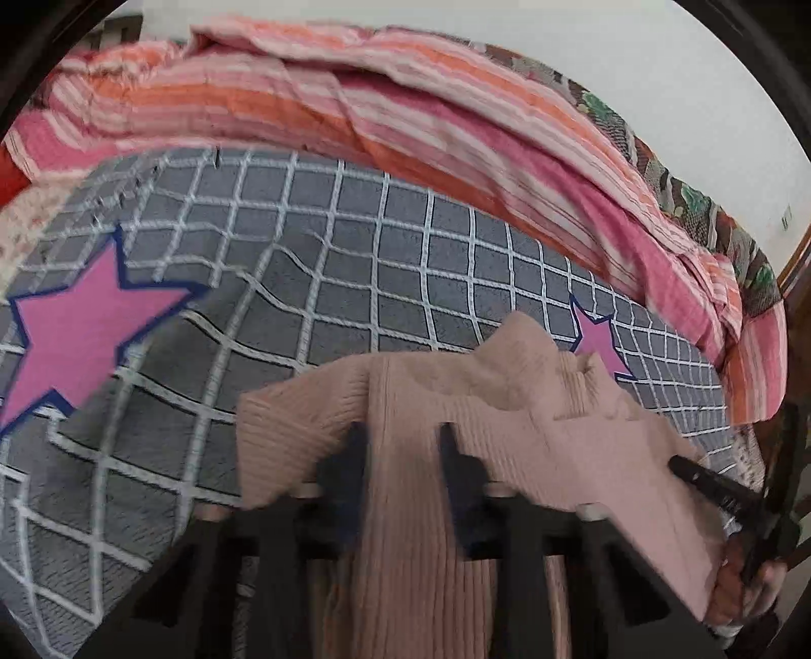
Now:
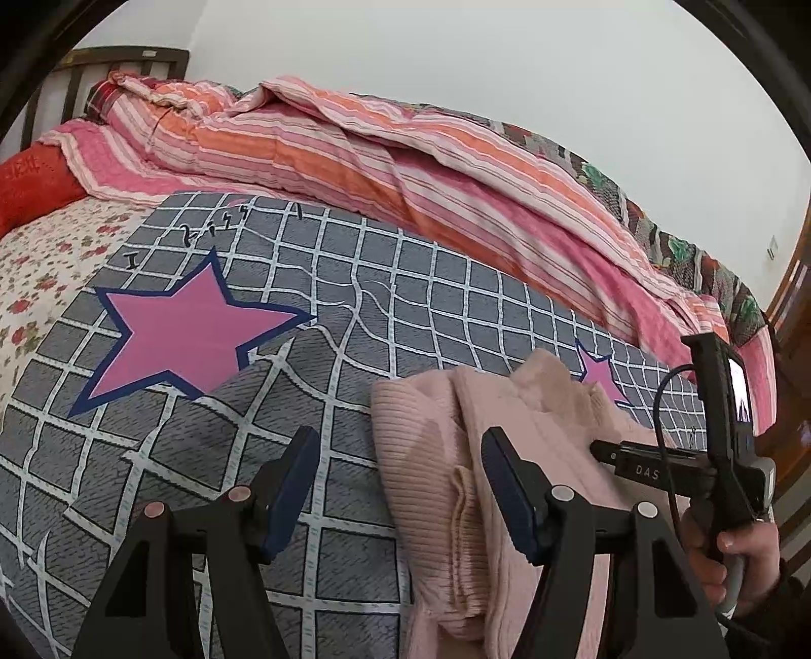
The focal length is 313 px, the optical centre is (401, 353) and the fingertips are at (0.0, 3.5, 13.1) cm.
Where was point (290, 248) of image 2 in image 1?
[204, 204]
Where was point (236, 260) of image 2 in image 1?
[141, 232]
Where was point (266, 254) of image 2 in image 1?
[175, 217]
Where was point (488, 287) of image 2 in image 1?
[456, 229]
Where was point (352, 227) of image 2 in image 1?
[279, 168]
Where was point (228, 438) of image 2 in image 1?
[87, 477]
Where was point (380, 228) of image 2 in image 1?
[315, 164]
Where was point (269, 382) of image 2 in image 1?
[122, 404]
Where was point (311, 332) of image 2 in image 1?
[179, 324]
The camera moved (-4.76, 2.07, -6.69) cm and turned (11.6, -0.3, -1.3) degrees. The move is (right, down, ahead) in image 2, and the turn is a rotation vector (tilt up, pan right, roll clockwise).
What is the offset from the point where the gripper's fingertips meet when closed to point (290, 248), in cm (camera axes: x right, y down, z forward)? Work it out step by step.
Same point in image 1: (204, 204)
Lens distortion: too large to triangulate
Estimated depth: about 28.7 cm
Right of the camera: about -11.2 cm
Down from the camera: about -10.5 cm
Offset = (right, down, depth) - fingertips = (-11.2, -10.5, 28.7) - (0.0, 3.5, 13.1) = (-11.2, -14.0, 15.6) cm
Between the fingers? no
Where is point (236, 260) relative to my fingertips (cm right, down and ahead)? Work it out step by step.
Same point in image 1: (141, 232)
Lens distortion: too large to triangulate
Estimated depth: about 24.4 cm
Right of the camera: about -14.8 cm
Down from the camera: about -8.3 cm
Offset = (right, down, depth) - fingertips = (-14.8, -8.3, 24.4) - (0.0, 3.5, 13.1) = (-14.8, -11.8, 11.3) cm
Between the fingers? no
